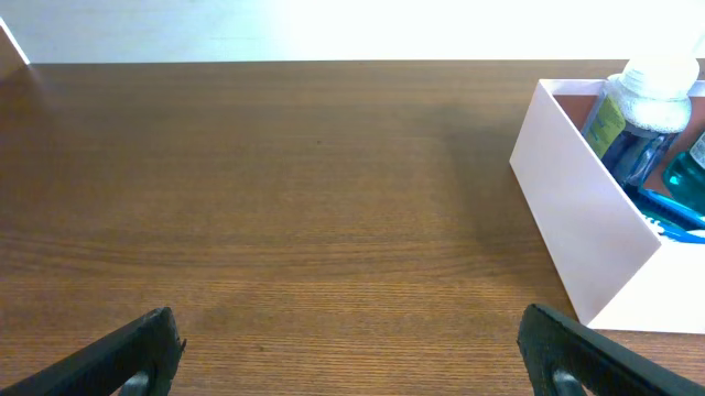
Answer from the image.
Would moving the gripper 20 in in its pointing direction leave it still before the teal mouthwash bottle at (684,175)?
No

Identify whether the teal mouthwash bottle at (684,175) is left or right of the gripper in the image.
right

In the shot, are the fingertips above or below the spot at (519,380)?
Above

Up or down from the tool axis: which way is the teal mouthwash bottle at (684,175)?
Down

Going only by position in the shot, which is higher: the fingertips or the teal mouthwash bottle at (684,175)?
The teal mouthwash bottle at (684,175)

